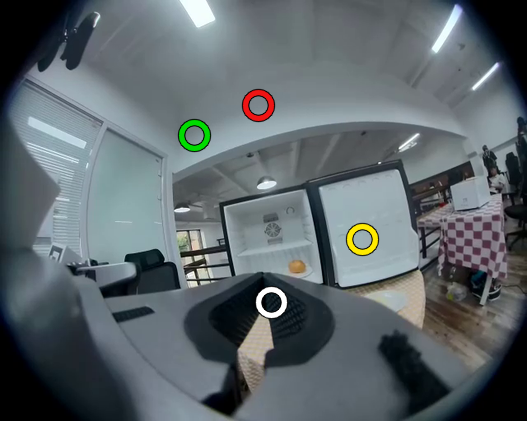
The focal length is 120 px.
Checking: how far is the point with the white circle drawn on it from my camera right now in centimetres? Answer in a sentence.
Seen from the camera, the point with the white circle drawn on it lies at a depth of 8.7 centimeters.

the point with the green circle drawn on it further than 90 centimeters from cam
yes

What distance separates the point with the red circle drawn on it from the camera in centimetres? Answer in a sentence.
From the lens, the point with the red circle drawn on it is about 154.1 centimeters away.

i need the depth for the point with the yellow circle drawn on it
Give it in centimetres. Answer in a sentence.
From the lens, the point with the yellow circle drawn on it is about 38.6 centimeters away.

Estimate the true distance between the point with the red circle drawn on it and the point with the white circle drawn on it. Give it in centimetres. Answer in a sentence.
The segment joining the point with the red circle drawn on it and the point with the white circle drawn on it has a length of 219.5 centimeters.

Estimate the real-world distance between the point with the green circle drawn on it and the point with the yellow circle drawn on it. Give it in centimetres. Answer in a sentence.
The 3D distance between the point with the green circle drawn on it and the point with the yellow circle drawn on it comes to 242.2 centimeters.

